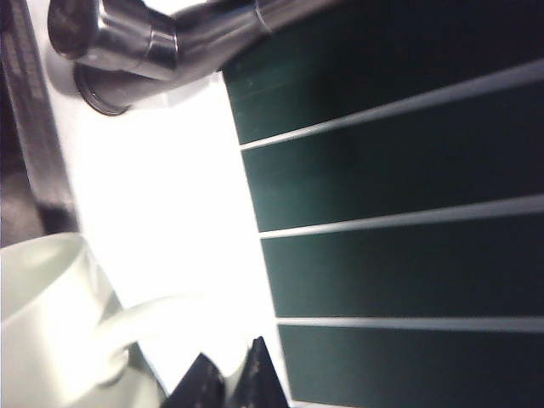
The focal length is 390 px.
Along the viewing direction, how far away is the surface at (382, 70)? approx. 26.5 cm
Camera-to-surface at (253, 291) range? approx. 33.4 cm
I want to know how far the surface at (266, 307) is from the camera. approx. 33.8 cm
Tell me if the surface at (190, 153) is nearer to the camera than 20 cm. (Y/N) N
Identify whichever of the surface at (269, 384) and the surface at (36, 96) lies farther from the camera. the surface at (36, 96)
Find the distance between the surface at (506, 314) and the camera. approx. 25.9 cm
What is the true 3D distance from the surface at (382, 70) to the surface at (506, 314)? approx. 18.4 cm
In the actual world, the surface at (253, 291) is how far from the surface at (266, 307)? approx. 1.9 cm
